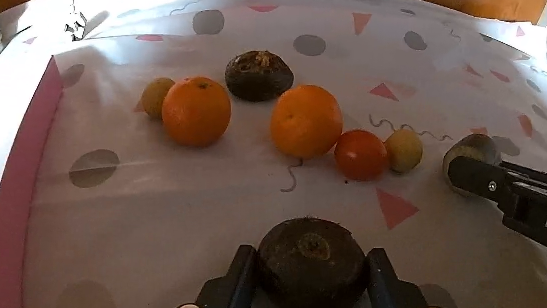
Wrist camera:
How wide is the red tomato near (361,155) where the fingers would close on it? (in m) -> approx. 0.029m
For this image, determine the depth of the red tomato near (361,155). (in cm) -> approx. 16.0cm
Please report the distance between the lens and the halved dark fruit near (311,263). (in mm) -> approx. 112mm
